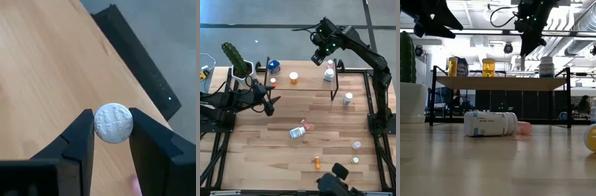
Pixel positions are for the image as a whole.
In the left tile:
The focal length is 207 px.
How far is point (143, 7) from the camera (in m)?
1.32
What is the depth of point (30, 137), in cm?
21.7
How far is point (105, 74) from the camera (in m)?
0.23
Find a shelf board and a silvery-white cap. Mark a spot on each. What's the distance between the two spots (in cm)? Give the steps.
Shelf board: pixel (12, 94), depth ≈ 22.4 cm
Silvery-white cap: pixel (114, 123), depth ≈ 9.5 cm
Gap in the image plane ≈ 9.7 cm
Depth gap = 22.4 - 9.5 = 12.9 cm
Distance = √(gap in the image plane² + depth gap²) = √(9.7² + 12.9²) = 16.1 cm
